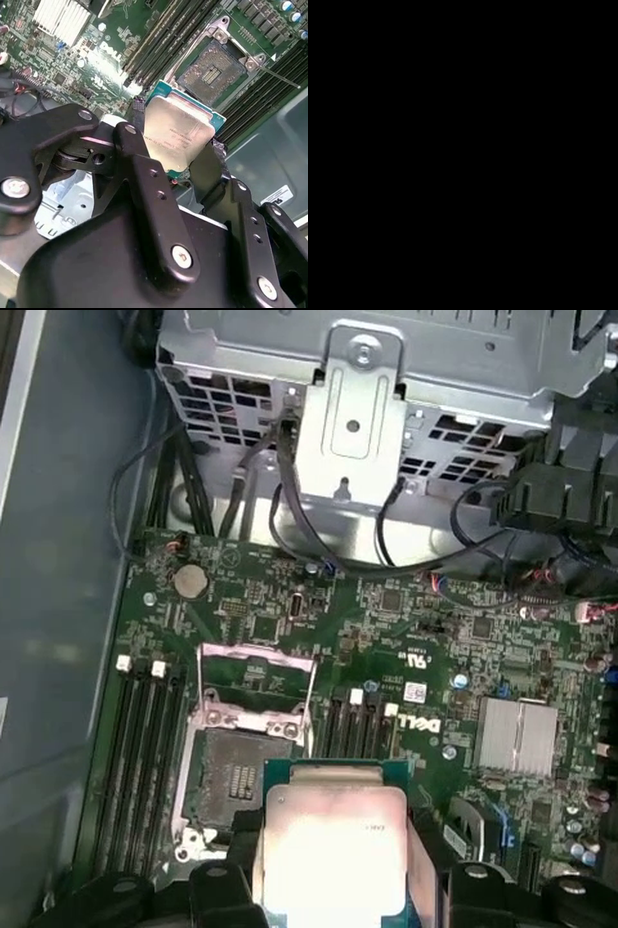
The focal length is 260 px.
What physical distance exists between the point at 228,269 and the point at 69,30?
266 mm

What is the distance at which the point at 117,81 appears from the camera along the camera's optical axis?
0.959 feet

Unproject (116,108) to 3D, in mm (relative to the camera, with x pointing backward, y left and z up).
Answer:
(-312, 46, 55)

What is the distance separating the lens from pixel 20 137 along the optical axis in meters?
0.08

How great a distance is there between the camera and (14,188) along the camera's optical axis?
0.06 metres

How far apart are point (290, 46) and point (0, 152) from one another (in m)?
0.29

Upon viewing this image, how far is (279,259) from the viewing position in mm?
100

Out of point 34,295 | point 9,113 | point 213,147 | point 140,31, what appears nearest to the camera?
point 34,295

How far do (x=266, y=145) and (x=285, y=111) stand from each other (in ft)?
0.16

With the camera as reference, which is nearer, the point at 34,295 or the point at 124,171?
the point at 34,295

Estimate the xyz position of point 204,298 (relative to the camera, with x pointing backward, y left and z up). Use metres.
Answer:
(-0.064, -0.013, -0.036)

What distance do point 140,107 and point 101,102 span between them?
0.18 m

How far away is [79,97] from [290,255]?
276 millimetres

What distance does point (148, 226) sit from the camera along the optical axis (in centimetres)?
6.7

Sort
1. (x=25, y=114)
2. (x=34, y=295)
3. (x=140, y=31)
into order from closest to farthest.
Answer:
(x=34, y=295) < (x=140, y=31) < (x=25, y=114)

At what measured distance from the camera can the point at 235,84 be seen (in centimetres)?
28.5

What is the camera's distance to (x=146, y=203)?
0.07 m

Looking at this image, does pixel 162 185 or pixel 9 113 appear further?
pixel 9 113

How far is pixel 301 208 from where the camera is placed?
0.20m

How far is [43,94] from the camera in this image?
310 mm

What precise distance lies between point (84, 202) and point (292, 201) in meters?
0.21

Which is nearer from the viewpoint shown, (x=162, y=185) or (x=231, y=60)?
(x=162, y=185)

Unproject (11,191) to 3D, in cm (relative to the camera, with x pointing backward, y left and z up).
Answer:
(-6.0, 3.4, -0.9)
